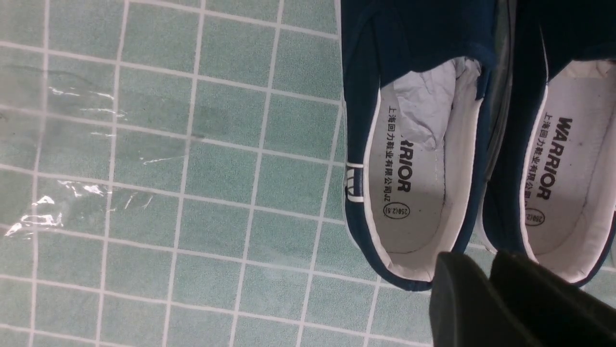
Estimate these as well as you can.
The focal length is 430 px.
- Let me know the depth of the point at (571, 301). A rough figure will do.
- ~9 cm
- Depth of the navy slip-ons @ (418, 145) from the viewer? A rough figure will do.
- ~27 cm
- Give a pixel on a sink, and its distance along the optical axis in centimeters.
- not in frame
